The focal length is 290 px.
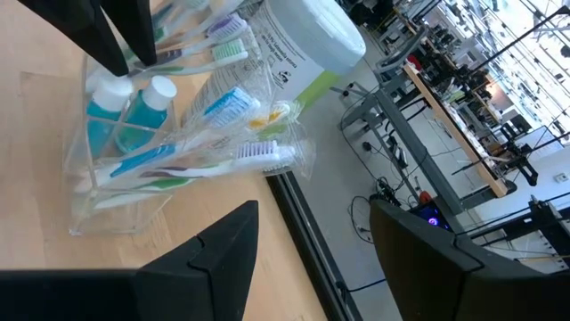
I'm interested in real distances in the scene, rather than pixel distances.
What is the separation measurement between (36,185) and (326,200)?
1.84 meters

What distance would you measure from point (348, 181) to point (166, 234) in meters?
2.15

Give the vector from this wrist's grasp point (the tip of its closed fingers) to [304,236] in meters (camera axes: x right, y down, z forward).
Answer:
(0.012, 0.077, 0.264)

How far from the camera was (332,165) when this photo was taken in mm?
2306

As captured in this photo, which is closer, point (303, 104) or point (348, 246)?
point (303, 104)

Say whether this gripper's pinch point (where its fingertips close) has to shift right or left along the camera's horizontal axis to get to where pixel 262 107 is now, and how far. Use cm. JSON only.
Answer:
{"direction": "left", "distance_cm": 2.3}

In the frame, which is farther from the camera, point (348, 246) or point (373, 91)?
point (373, 91)

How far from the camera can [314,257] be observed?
0.36m

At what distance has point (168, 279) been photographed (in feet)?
0.14

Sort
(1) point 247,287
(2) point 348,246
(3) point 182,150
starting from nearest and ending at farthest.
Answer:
1. (1) point 247,287
2. (3) point 182,150
3. (2) point 348,246

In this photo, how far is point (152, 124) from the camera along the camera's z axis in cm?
25.2

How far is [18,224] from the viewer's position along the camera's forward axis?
208 mm

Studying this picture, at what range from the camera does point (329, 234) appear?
181.6 centimetres

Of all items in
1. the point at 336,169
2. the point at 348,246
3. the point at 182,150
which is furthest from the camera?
the point at 336,169

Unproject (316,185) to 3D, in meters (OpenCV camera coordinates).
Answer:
(0.211, 0.156, 2.020)

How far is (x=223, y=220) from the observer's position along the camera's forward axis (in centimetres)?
8.5

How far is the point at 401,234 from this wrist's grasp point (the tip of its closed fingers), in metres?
0.04

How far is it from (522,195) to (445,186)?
105.7cm

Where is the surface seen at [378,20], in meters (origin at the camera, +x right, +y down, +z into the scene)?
(1.638, -2.551, 5.116)

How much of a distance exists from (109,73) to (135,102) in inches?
1.62

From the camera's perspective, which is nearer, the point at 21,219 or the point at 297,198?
the point at 21,219

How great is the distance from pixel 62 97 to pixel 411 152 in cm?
239.3

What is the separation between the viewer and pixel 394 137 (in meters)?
2.74

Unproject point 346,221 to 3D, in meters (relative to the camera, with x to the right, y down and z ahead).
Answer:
(0.416, 0.412, 2.012)

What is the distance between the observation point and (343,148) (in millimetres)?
2595

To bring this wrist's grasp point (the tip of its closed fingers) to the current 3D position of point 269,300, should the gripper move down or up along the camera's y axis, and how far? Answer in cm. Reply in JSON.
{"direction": "down", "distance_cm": 13.0}

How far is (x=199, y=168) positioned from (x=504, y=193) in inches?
94.28
